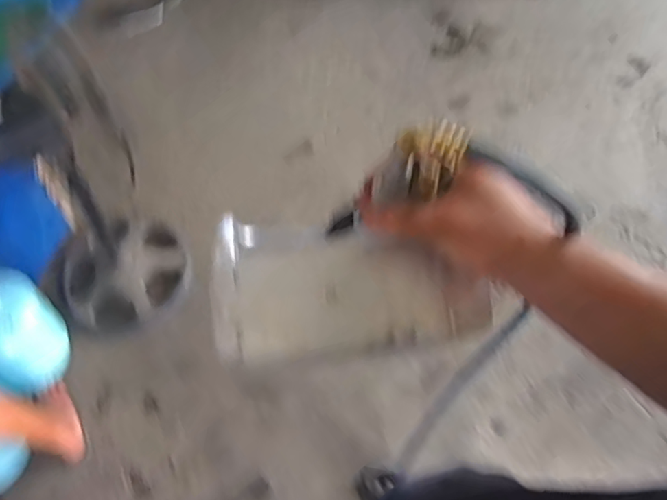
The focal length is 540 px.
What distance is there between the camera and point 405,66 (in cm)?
214.1

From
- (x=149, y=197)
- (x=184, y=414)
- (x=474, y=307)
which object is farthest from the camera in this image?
(x=149, y=197)

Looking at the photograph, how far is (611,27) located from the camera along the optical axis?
7.428 ft

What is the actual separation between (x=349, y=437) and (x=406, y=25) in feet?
5.836

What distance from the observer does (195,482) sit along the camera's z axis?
139.6 centimetres

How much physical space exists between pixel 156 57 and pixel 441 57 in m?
1.225

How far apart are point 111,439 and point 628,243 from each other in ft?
5.712

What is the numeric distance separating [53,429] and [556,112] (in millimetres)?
2001

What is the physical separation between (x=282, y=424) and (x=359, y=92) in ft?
4.027

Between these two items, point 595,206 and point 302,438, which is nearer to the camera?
point 302,438

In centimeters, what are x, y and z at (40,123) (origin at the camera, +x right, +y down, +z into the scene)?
(-65.8, -28.2, 114.1)

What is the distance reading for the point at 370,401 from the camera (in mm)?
1555

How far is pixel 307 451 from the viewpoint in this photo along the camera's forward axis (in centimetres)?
146.8

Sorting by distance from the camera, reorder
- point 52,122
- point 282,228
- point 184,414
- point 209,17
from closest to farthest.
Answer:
point 52,122
point 184,414
point 282,228
point 209,17

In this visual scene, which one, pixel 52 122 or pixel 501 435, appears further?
pixel 501 435

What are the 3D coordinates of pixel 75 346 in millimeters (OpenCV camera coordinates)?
(-776, 288, 1560)

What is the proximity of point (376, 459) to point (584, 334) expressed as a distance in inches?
47.05

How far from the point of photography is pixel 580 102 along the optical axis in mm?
2144

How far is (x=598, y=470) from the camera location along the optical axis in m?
1.491

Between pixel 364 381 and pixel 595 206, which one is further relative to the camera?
pixel 595 206

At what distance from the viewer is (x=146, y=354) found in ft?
5.142

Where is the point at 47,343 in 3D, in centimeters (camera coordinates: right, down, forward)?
(-79.4, 26.1, 143.6)

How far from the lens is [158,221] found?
1.697 m
